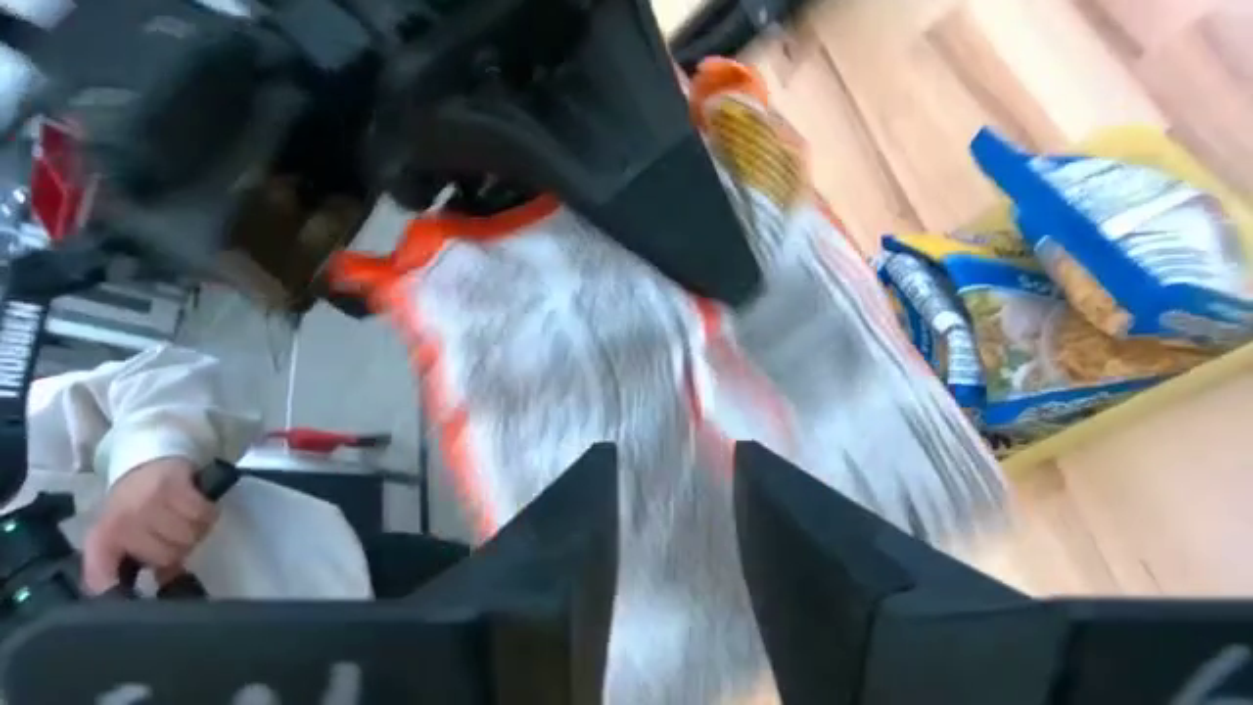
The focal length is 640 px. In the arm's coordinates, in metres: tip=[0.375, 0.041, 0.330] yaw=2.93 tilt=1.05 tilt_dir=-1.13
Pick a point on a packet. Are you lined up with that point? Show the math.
Packet: pixel (1132, 224)
Going straight down, the gripper lands at: (1119, 570)
Gap right in the image: about 0.058 m
Gap up in the image: about 0.126 m
Image right, in the arm's axes = (cos(yaw), sin(yaw)) = (cos(2.93), sin(2.93)) = (-0.978, 0.210)
Image up, in the arm's axes = (-sin(yaw), cos(yaw)) = (-0.210, -0.978)
Move = gap right * image right + gap up * image up = 0.058 * (-0.978, 0.210) + 0.126 * (-0.210, -0.978) = (-0.083, -0.111) m
New position = tip + move = (0.375, 0.041) + (-0.083, -0.111) = (0.292, -0.070) m
Length of the move = sqrt((-0.083)^2 + (-0.111)^2) = 0.139 m
Lined up (within 0.02 m)? 0.139 >= 0.02, so no
